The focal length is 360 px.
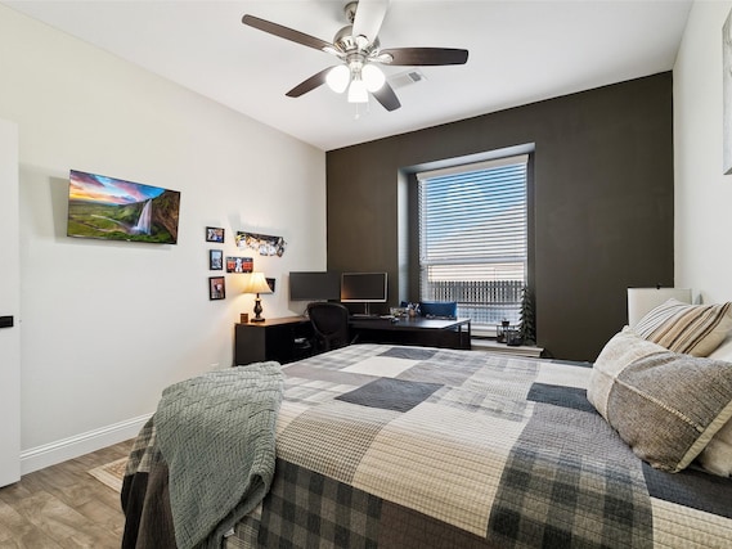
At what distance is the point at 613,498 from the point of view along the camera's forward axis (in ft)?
2.36

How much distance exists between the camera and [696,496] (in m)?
0.70

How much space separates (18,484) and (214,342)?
4.86 feet

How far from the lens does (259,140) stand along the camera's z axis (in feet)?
12.7

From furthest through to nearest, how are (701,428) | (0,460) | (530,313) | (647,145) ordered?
(530,313)
(647,145)
(0,460)
(701,428)

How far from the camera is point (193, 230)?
3271 millimetres

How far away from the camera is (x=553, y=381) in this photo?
1.49 m

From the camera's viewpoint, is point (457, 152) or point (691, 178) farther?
point (457, 152)

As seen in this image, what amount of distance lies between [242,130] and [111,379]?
2.49 metres

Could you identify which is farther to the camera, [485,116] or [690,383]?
[485,116]

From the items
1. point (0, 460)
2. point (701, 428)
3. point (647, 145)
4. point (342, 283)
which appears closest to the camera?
point (701, 428)

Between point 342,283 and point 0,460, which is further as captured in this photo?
point 342,283

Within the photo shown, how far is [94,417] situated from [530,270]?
391cm

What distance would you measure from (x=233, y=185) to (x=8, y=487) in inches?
104

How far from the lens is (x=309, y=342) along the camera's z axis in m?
3.89

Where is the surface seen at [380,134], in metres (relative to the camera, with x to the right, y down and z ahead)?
(0.18, -1.63, 4.22)

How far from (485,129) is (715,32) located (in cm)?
202

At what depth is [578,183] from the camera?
3.21m

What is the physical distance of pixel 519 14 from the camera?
2.27 meters

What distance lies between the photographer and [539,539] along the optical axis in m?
0.73

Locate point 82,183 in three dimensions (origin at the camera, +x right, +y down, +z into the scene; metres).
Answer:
(-1.89, -0.61, 2.54)

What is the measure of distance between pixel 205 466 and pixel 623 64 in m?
3.74

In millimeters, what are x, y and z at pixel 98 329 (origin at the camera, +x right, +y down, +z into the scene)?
(-1880, 390, 2663)
